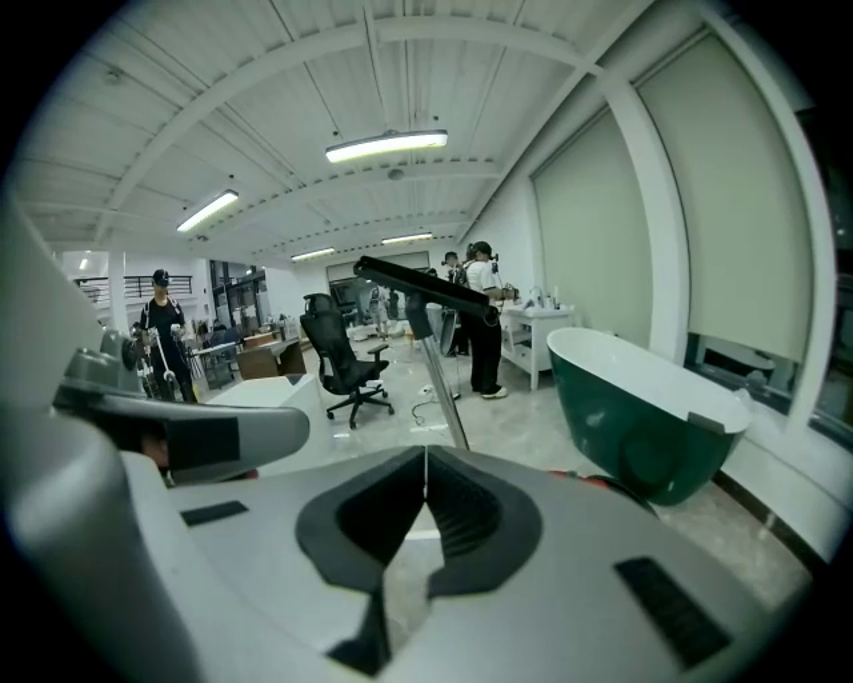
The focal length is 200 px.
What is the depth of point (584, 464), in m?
0.90
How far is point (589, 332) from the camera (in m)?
1.28
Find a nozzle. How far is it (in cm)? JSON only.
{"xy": [419, 288], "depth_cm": 36.2}
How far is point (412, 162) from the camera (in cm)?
215.8
